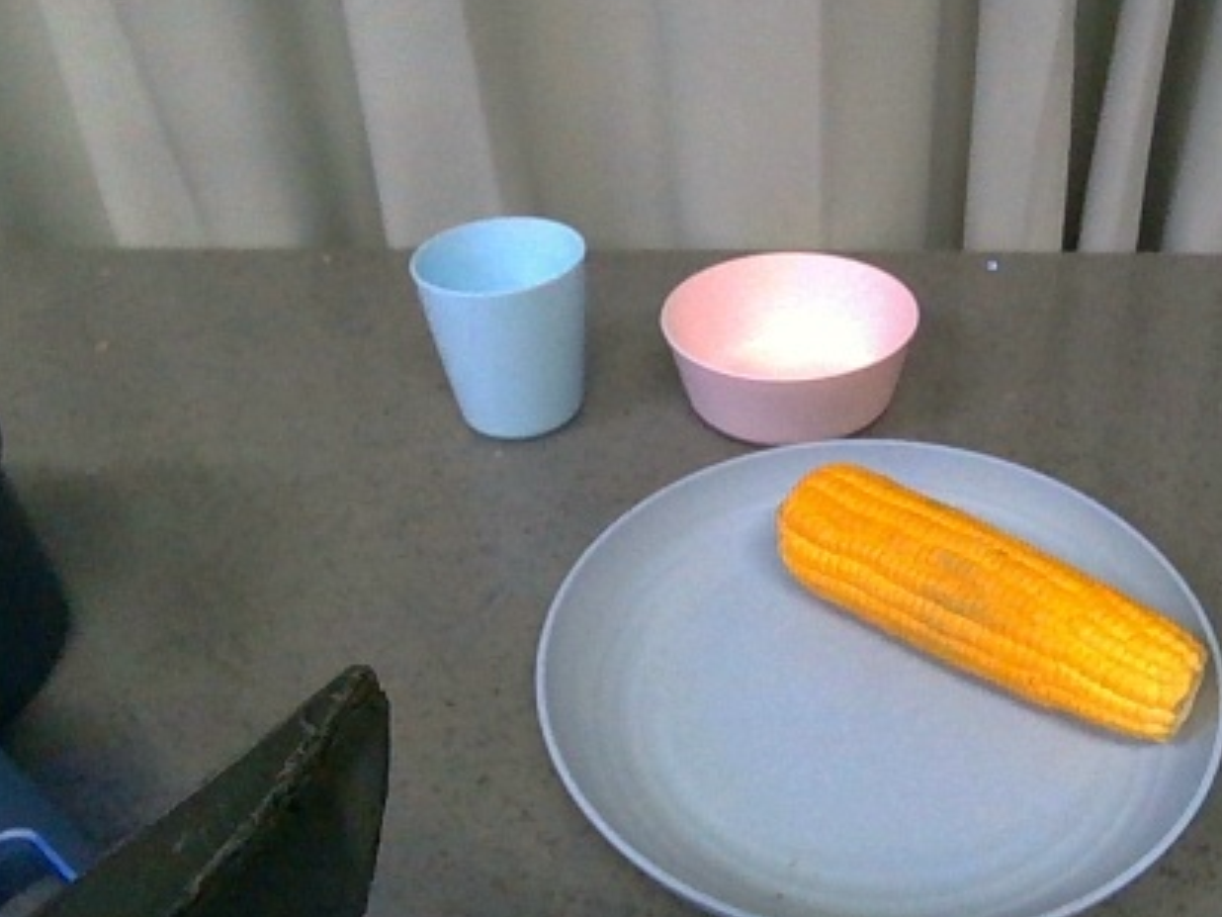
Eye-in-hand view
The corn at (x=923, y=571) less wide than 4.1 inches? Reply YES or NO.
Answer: YES
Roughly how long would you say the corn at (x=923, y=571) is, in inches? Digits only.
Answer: 6.1
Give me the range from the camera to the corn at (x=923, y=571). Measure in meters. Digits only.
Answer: 0.400
